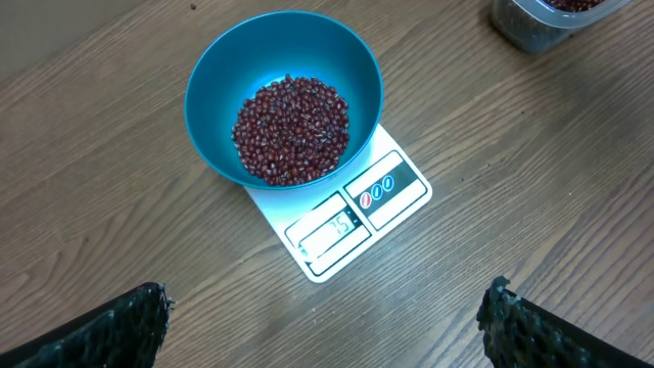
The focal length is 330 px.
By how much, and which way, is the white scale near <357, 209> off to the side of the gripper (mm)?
29 right
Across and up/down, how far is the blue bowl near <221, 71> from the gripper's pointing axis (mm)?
101 left; 31 up
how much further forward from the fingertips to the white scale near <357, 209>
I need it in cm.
21.6
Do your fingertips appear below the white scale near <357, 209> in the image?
yes
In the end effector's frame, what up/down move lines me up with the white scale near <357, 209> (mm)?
95 down
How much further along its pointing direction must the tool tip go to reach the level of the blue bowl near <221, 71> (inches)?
10.1
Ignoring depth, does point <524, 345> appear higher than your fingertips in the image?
no
